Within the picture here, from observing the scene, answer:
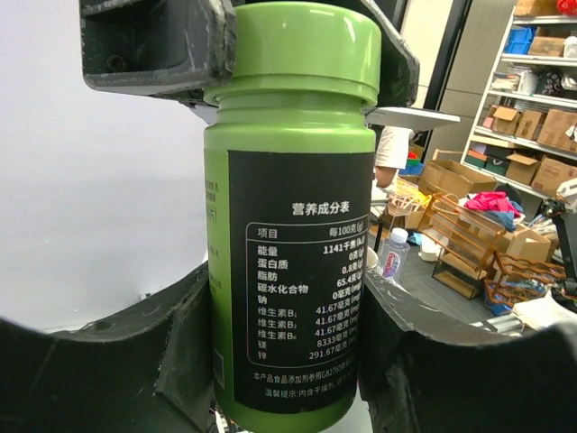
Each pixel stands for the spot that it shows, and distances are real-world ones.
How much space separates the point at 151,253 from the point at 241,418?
632mm

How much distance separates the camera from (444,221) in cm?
283.1

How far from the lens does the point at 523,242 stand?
247.5 centimetres

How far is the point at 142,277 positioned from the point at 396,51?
69.2 cm

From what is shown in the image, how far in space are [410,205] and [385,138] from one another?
1812 millimetres

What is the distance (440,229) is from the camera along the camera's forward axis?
2.86m

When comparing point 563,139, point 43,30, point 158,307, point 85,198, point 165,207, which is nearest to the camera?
point 158,307

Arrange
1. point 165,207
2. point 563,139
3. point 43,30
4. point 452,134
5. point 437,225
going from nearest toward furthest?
point 43,30
point 165,207
point 437,225
point 563,139
point 452,134

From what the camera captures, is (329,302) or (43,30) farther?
(43,30)

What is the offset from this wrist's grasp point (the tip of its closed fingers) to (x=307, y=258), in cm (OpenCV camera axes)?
(0.6, -0.9, -6.0)

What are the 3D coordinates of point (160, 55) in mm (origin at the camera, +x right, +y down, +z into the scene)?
(-38, -48, 102)

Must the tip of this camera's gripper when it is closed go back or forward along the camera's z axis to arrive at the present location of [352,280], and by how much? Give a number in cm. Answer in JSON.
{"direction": "back", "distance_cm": 5.0}

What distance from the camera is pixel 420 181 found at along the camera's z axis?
3.78m

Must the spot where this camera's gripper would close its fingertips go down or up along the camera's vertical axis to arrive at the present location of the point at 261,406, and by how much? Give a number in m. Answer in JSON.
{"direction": "down", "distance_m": 0.034}

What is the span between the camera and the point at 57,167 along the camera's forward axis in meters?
0.55

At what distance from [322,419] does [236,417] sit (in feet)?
0.08

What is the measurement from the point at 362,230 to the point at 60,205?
0.62 m

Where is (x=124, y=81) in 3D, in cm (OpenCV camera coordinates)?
(-4.8, -4.0, 10.2)

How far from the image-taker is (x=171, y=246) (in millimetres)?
695

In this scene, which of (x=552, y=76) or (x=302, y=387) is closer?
(x=302, y=387)

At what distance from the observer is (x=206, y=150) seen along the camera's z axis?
0.10 meters

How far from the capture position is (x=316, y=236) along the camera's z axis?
0.09m

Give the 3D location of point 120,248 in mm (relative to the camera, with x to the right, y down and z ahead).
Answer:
(-315, 53, 649)

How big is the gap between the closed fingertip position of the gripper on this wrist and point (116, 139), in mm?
530

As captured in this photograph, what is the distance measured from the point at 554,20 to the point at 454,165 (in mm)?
1645

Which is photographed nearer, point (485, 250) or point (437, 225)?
point (485, 250)

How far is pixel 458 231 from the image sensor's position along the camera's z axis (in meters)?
2.72
